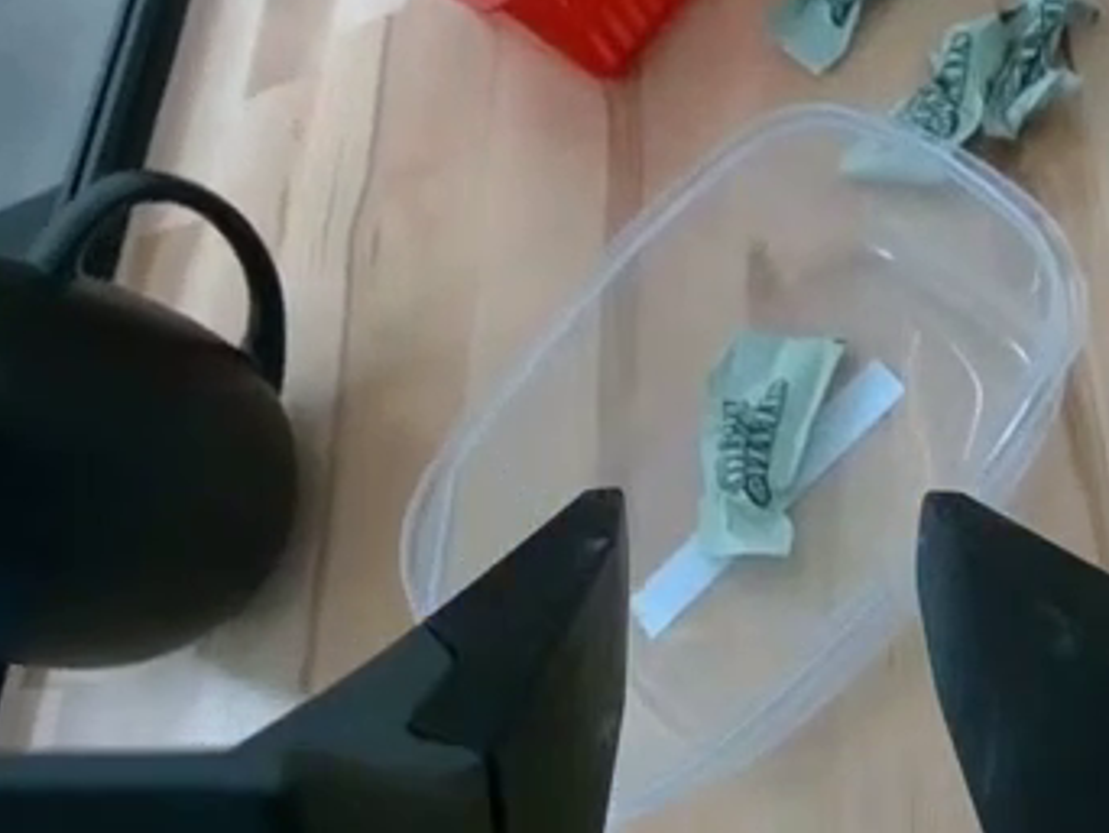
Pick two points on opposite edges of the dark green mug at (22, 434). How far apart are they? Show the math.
Actual size ~ 10.0 cm
Opposite edges: (22, 257), (22, 662)
Size in pixels = 662 - 257 = 405 px
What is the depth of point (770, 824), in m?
0.217
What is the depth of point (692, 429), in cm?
26.2
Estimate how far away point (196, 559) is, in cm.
27.1
